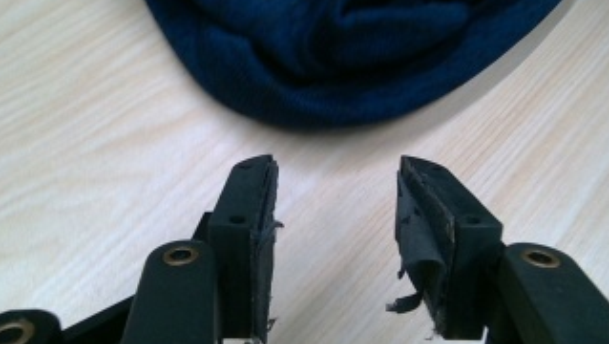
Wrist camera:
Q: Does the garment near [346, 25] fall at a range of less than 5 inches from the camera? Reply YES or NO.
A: NO
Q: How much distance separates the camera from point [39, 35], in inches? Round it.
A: About 8 inches
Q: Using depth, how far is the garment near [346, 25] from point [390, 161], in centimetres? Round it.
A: About 6 centimetres
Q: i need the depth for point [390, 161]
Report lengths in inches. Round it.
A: About 7 inches
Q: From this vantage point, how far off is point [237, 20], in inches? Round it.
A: About 7 inches
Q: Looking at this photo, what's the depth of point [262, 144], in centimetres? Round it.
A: About 17 centimetres
